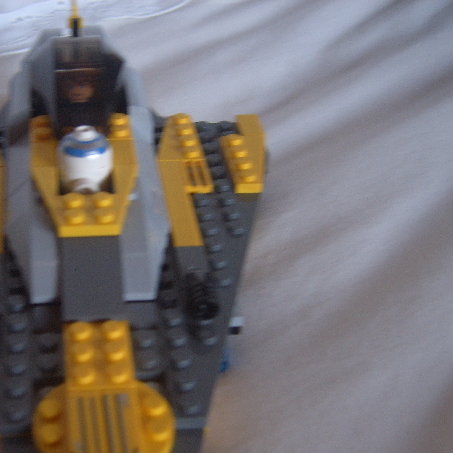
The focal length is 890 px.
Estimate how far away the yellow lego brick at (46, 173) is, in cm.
26.3
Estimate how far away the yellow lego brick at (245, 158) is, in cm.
29.9
